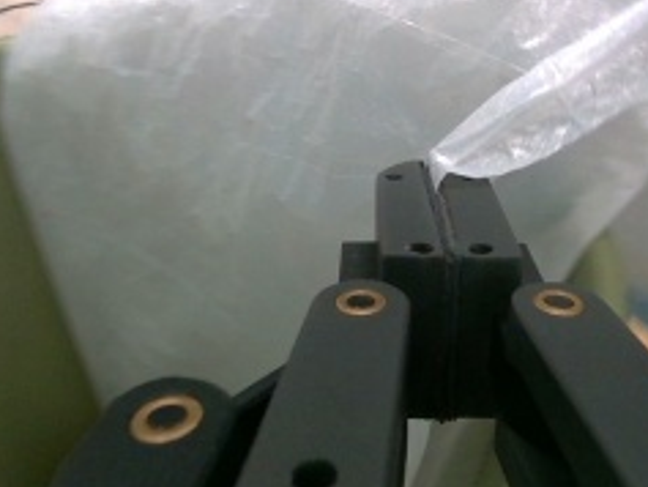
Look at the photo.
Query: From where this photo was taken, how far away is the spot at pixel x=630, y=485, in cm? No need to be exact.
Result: 5
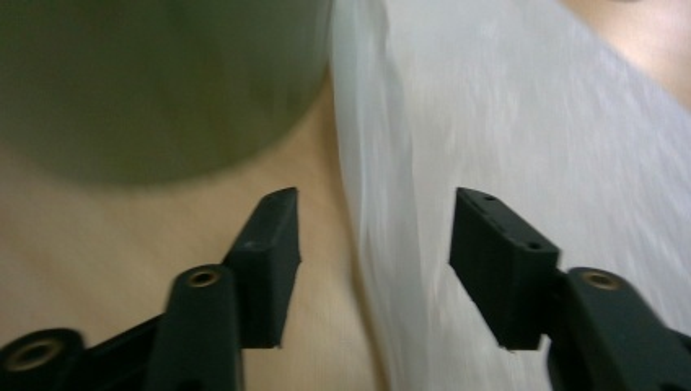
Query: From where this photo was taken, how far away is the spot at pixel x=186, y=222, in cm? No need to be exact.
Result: 14
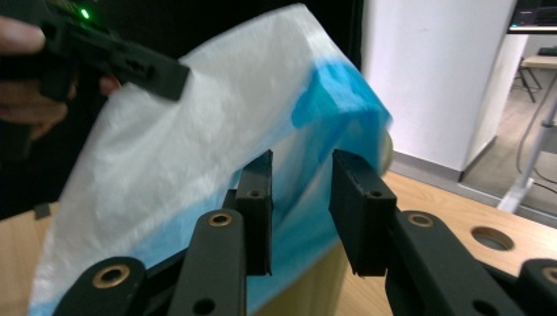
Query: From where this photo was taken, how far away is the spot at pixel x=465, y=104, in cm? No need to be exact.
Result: 155
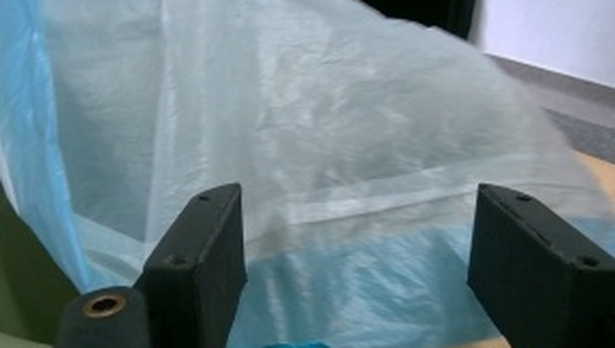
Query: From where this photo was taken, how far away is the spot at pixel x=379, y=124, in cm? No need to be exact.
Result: 16
